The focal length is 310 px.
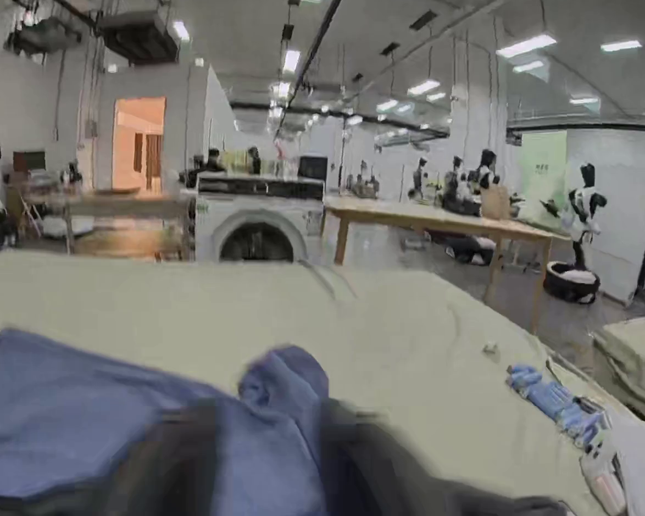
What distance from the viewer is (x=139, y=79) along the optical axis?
193.70 inches

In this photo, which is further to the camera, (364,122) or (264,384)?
(364,122)

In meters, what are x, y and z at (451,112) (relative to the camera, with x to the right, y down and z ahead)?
(3.006, -3.220, 6.258)

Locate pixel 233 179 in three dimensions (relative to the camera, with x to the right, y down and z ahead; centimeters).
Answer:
(-39.2, -35.3, 132.9)

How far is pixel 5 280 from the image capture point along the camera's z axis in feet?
1.790

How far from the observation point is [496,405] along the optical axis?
1.372ft

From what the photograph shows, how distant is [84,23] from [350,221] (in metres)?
6.429

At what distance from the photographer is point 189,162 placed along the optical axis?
18.728 feet

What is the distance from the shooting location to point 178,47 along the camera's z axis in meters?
4.974

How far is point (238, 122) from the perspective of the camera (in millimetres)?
8059

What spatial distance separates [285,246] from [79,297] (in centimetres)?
100.9

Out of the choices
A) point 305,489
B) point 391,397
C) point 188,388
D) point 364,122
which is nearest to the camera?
point 305,489

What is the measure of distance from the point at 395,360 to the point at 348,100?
8.917 meters

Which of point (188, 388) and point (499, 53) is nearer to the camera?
point (188, 388)

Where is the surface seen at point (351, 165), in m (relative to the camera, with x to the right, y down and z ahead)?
(0.827, -2.444, 8.123)

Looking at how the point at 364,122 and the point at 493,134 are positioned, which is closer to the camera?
the point at 493,134

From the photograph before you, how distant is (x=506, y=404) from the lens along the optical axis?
421mm

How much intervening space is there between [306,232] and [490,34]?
7.336 meters

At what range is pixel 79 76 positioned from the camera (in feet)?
13.125

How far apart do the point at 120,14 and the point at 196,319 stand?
5.814 m

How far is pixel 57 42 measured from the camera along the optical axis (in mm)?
3289

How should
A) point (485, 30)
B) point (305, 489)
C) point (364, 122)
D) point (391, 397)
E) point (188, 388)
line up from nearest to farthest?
point (305, 489)
point (188, 388)
point (391, 397)
point (485, 30)
point (364, 122)

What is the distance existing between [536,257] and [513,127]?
17.062ft
